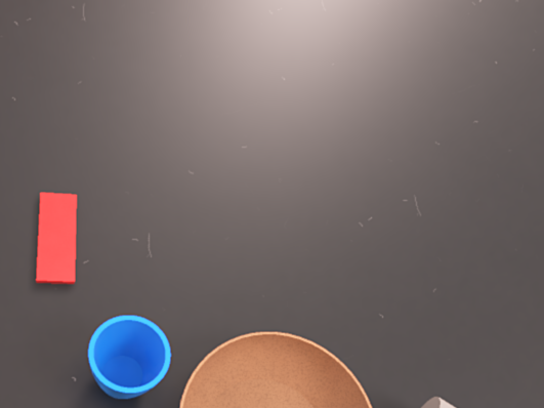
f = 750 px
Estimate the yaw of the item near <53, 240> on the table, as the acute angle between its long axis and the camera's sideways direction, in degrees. 83
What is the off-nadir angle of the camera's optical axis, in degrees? 37
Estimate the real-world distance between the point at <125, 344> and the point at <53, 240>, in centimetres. 9.2
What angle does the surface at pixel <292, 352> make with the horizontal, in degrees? 68
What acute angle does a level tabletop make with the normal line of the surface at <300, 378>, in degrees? 46
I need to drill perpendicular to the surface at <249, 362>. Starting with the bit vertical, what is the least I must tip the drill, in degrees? 48
